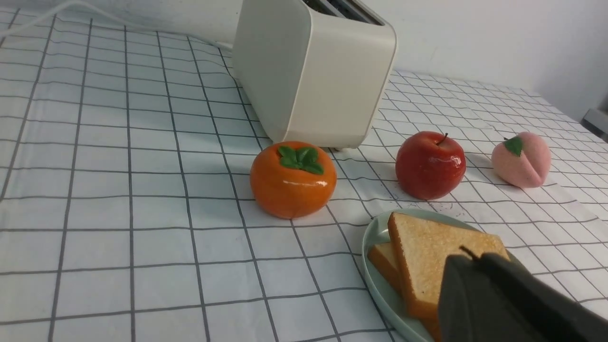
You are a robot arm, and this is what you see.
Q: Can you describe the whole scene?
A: A white surface marked with dark grid lines holds an orange persimmon, a red apple, a pink peach-like fruit and a pale green plate with slices of bread. A white boxy appliance stands behind them. Dark gripper parts reach in at the lower right, near the bread.
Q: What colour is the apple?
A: Red
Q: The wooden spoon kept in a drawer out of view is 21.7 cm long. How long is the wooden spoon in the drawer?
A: The wooden spoon is 21.7 cm long.
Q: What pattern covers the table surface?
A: A grid of dark lines
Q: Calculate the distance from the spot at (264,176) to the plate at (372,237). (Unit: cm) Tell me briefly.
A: Approximately 13 centimetres.
